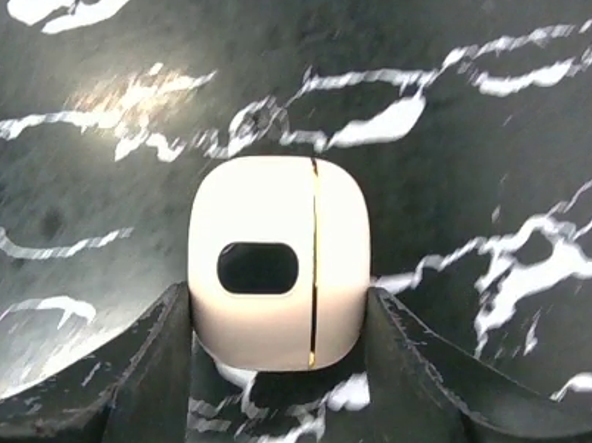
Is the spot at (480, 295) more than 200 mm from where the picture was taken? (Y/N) N
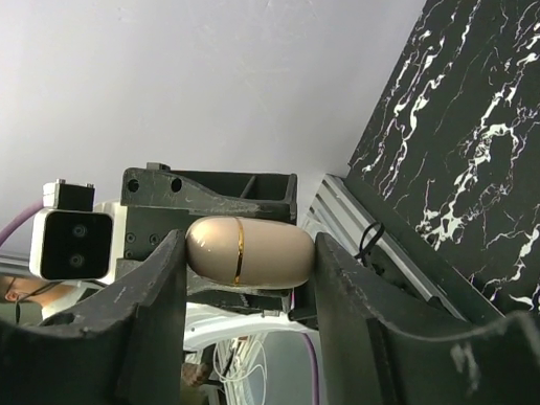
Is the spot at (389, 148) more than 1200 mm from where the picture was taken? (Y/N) N
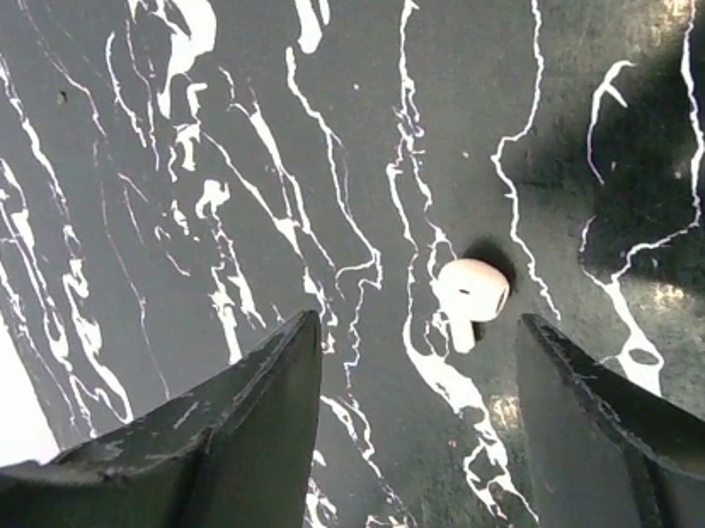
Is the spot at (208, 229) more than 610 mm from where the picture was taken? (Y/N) N
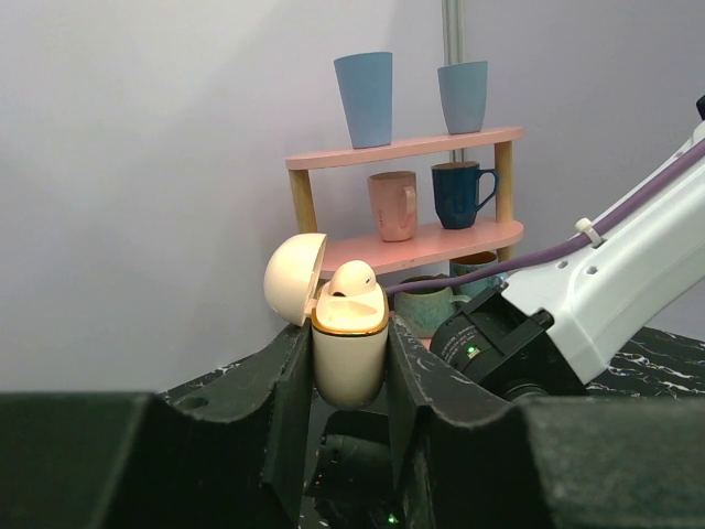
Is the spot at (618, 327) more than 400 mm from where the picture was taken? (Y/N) N
